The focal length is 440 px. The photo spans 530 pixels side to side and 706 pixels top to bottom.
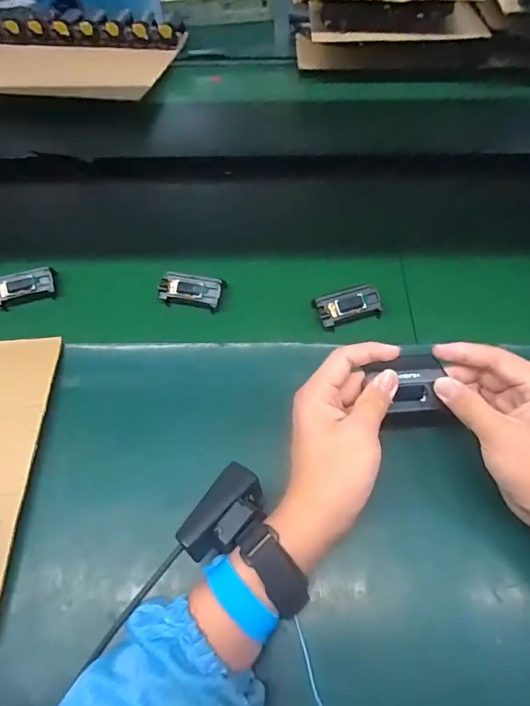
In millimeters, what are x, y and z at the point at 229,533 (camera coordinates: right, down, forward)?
(-24, 124, 306)

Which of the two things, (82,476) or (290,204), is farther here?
(290,204)

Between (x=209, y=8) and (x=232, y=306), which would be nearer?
(x=232, y=306)

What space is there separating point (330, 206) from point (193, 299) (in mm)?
391

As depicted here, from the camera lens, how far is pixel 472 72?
772mm

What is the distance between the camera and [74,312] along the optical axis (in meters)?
0.507

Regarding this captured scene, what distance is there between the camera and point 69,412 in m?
0.442

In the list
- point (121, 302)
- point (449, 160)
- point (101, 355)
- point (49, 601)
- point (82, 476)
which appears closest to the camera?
point (49, 601)

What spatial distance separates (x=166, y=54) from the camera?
84.8 centimetres

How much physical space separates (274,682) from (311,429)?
181 mm

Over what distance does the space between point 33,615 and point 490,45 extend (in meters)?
1.007

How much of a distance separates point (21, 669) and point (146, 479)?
6.25 inches

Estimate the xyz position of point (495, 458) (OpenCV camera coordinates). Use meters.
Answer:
(0.173, 0.079, 0.328)

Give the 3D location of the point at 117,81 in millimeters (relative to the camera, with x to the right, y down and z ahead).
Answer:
(-274, -507, 824)

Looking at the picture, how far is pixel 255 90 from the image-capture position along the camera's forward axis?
82.7 centimetres

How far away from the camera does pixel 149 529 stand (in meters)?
0.393

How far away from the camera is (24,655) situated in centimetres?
34.2

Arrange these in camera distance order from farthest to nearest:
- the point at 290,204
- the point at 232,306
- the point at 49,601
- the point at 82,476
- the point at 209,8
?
the point at 209,8
the point at 290,204
the point at 232,306
the point at 82,476
the point at 49,601

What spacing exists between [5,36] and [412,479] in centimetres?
108.9

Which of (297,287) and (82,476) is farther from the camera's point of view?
(297,287)

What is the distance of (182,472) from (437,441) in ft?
0.792

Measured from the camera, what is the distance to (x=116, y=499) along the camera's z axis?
0.406m

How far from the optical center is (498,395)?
14.38 inches
